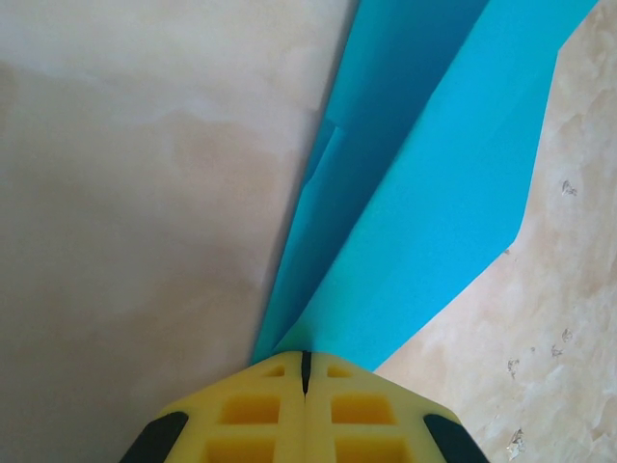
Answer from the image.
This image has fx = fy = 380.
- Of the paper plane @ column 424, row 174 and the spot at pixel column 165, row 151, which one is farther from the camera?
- The paper plane @ column 424, row 174
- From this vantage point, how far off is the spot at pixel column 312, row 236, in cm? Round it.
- Around 9 centimetres
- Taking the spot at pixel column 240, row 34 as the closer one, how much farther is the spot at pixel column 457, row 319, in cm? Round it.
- Around 5 centimetres
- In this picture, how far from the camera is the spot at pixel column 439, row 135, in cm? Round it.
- Around 10 centimetres
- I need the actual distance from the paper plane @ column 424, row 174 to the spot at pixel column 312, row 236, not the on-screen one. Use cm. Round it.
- Around 3 centimetres
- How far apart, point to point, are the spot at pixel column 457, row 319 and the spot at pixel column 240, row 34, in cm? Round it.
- Around 11 centimetres
